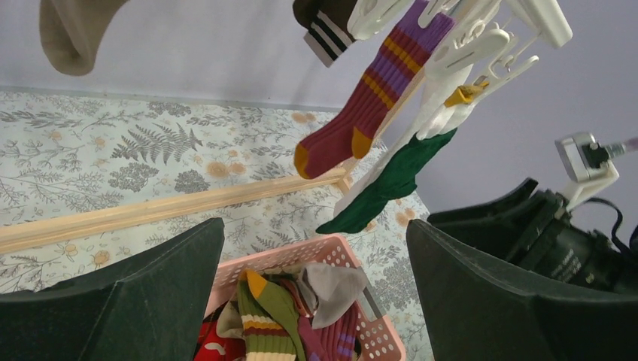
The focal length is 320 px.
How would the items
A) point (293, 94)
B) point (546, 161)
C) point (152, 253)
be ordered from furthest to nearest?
point (293, 94)
point (546, 161)
point (152, 253)

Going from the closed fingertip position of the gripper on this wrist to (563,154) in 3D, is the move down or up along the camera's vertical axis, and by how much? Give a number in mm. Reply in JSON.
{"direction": "up", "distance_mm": 45}

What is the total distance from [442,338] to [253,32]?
66.6cm

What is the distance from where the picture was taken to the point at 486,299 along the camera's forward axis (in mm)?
80

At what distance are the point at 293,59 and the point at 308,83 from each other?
0.307 ft

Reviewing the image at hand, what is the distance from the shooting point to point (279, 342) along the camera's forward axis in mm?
385

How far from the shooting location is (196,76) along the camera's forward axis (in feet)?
2.179

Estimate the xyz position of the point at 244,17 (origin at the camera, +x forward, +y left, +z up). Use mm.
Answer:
(609, 144, 315)

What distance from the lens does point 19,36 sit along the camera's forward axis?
48.2cm

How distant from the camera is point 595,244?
283 mm

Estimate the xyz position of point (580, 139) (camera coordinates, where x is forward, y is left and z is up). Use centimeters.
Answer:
(27.1, -22.1, 3.8)

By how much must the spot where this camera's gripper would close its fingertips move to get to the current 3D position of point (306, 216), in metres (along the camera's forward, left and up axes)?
(0.484, 0.025, -0.046)

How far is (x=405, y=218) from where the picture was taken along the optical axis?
0.771 metres

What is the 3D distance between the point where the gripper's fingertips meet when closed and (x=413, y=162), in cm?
17.1

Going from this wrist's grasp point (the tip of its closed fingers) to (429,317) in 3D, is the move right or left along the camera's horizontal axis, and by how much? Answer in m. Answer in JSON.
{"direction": "right", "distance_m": 0.043}

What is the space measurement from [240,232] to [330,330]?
0.704 feet

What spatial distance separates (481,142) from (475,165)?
5.8cm

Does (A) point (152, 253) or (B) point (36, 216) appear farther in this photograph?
(B) point (36, 216)

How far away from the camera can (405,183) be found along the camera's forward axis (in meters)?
0.313

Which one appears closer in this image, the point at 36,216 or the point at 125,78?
the point at 36,216

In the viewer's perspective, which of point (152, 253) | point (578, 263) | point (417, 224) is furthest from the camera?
point (578, 263)

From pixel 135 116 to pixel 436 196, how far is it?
2.429ft

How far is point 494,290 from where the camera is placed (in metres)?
0.076

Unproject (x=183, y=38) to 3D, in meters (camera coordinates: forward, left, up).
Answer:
(0.589, 0.253, 0.267)

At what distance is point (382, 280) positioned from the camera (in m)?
0.622

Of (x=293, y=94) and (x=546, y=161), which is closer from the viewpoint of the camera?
(x=546, y=161)

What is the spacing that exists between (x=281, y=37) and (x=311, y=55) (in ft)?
0.318
